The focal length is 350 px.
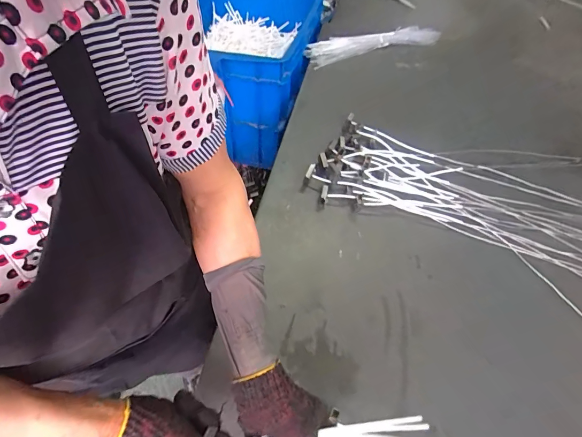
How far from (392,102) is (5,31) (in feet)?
4.113

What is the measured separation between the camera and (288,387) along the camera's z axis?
37.5 cm

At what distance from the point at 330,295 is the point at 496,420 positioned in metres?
0.268

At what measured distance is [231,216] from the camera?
411 mm

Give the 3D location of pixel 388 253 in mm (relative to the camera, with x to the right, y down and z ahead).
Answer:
(175, 65, 682)

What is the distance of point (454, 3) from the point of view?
1368mm

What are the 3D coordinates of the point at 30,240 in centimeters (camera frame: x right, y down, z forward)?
(-17.0, 1.5, 20.6)

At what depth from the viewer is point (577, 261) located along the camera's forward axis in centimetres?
72.4

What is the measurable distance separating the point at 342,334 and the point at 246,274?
0.253 metres

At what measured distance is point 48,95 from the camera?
17.4cm

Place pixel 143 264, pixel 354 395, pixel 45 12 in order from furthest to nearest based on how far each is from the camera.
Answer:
pixel 354 395 → pixel 143 264 → pixel 45 12

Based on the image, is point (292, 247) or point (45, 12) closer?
point (45, 12)

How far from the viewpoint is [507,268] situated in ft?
2.336

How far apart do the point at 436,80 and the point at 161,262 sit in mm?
1186

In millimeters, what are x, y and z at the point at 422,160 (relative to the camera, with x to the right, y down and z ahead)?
(280, -127, 816)

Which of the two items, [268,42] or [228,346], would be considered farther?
[268,42]

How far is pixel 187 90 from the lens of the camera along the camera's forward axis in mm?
281

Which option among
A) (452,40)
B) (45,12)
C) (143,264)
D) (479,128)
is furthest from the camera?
(452,40)

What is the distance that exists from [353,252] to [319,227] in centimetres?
7.8

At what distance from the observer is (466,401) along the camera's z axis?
51.7 centimetres

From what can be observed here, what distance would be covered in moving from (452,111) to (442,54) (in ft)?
0.745

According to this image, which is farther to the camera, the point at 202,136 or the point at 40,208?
the point at 202,136

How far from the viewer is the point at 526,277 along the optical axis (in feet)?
2.292
